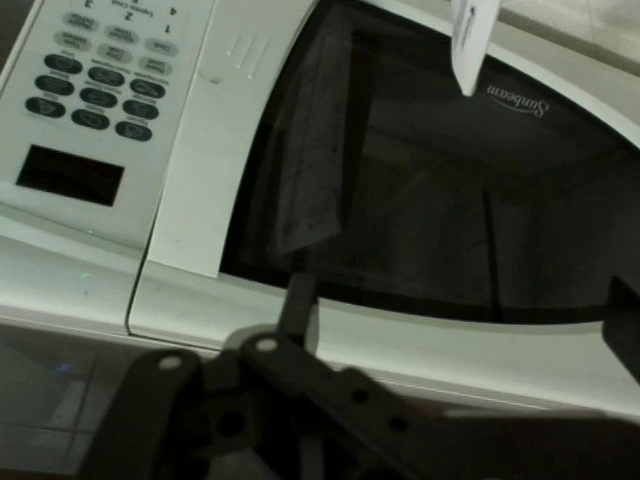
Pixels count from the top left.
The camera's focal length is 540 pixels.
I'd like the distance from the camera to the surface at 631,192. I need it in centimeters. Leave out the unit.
35.1
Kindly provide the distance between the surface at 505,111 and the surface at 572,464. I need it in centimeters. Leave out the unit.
29.8
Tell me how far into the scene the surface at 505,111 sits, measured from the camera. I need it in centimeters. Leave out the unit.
34.2
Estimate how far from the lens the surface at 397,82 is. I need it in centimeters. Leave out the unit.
32.6
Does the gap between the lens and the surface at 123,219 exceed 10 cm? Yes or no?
yes
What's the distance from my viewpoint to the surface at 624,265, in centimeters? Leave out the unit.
32.4
